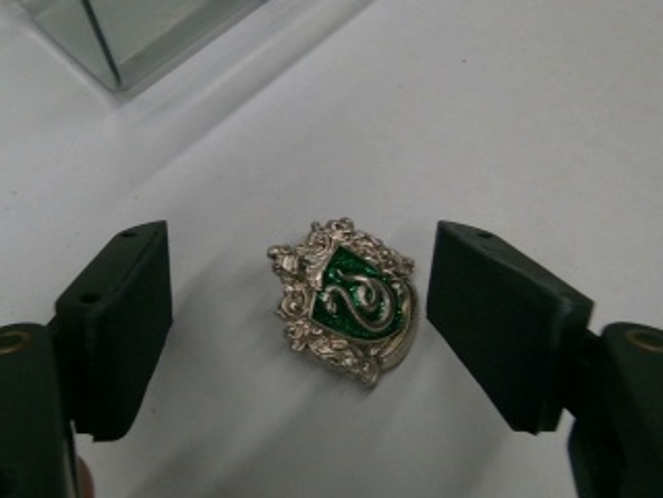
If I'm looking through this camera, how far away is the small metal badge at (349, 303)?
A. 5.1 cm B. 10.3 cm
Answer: B
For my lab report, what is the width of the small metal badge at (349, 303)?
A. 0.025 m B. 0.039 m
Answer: B
